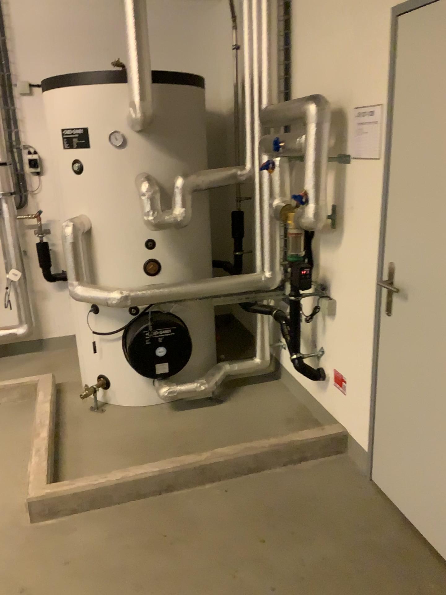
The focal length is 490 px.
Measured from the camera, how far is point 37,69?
351cm

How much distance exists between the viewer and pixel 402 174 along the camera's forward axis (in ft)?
6.23

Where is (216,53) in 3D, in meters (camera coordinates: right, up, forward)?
(-0.05, 1.81, 3.77)

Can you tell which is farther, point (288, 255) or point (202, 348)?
point (202, 348)

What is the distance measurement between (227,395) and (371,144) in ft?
6.03

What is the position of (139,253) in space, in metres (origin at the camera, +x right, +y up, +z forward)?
(-0.48, 0.22, 2.87)

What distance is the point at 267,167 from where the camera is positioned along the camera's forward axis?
276cm

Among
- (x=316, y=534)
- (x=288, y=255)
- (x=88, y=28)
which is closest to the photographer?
(x=316, y=534)

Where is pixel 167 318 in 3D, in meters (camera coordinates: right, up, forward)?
(-0.33, -0.16, 2.97)

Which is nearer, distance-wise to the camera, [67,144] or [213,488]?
[213,488]

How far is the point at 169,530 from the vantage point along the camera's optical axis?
6.93ft

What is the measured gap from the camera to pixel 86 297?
2.84 metres

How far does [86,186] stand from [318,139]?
134cm

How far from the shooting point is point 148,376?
3.03 meters

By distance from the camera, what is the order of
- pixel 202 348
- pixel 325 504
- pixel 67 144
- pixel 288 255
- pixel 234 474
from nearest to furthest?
pixel 325 504 → pixel 234 474 → pixel 288 255 → pixel 67 144 → pixel 202 348

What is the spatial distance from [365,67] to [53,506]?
234 centimetres

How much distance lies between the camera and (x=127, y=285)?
284 centimetres

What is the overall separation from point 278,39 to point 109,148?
3.49ft

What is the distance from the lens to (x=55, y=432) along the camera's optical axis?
2.65 meters

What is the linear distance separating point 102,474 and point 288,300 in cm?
144

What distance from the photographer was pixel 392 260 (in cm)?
205

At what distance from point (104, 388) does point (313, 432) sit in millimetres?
1382

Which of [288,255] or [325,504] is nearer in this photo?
[325,504]
